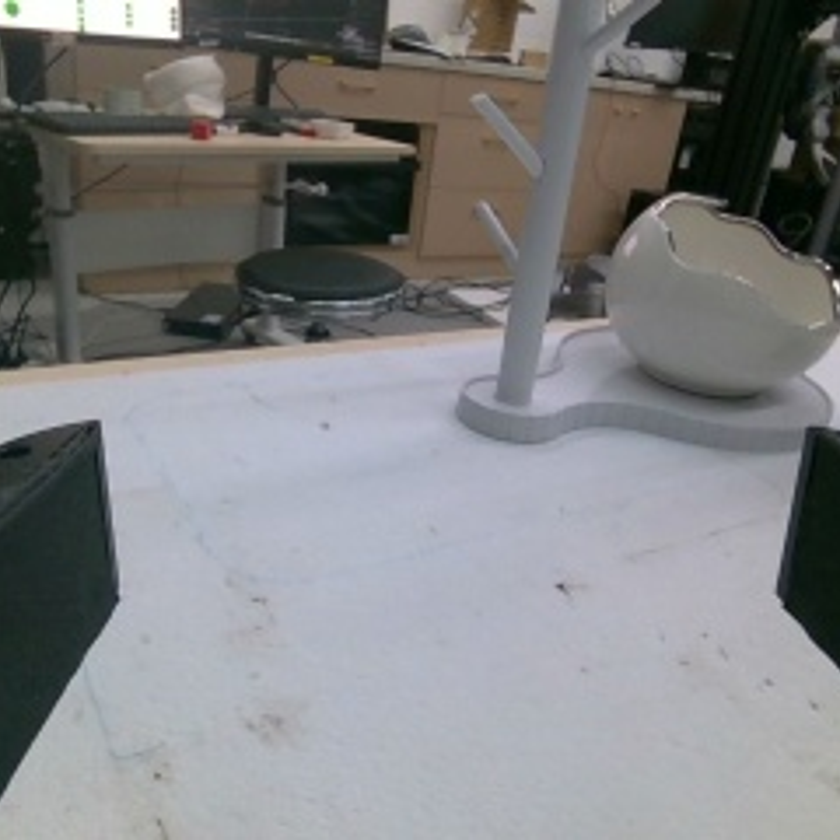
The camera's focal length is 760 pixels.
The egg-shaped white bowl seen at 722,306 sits 40.8cm from the camera.
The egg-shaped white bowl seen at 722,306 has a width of 12.5cm.
